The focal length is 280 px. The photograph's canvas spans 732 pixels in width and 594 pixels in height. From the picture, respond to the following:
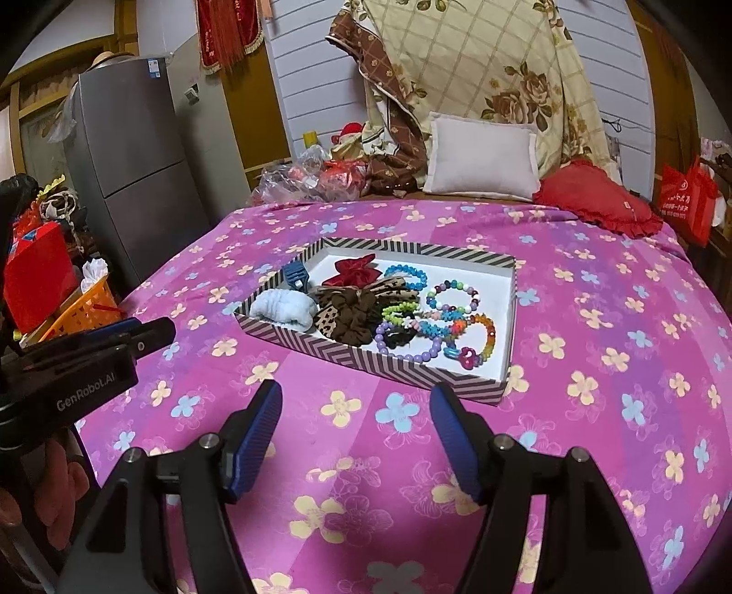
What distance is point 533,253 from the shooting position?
412mm

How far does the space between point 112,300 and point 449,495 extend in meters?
0.710

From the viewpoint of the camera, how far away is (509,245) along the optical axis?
17.49 inches

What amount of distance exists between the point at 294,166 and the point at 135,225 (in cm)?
80.8

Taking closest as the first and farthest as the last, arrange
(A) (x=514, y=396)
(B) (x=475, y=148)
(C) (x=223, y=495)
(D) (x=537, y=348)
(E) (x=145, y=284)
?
(C) (x=223, y=495)
(A) (x=514, y=396)
(D) (x=537, y=348)
(E) (x=145, y=284)
(B) (x=475, y=148)

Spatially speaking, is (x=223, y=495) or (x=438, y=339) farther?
(x=438, y=339)

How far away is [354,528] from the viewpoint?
16.2cm

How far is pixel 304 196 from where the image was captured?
36.92 inches

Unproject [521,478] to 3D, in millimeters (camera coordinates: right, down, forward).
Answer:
(47, 46, 57)

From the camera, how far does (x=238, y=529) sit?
6.49 inches

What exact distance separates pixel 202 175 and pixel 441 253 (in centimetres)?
179.6

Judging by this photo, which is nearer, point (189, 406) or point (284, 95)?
point (189, 406)

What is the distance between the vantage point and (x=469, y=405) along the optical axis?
0.229m

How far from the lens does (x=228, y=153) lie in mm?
1361

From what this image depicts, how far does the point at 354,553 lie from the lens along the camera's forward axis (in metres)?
0.145

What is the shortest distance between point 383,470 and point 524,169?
967mm

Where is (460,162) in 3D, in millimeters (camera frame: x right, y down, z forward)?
(362, -510, 802)
